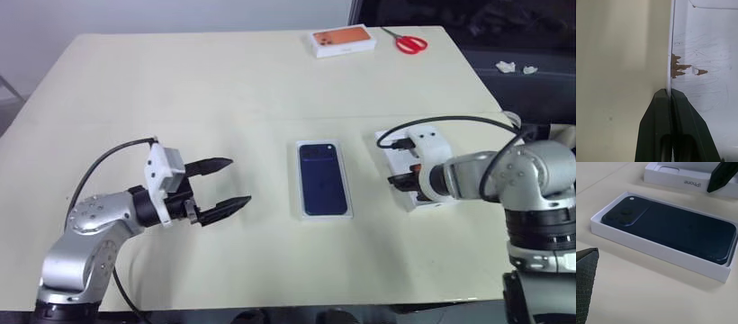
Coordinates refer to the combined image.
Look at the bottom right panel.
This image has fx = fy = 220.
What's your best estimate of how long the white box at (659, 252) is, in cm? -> 17.4 cm
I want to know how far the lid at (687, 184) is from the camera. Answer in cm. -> 39.0 cm
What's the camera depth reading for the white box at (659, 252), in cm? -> 24.6 cm
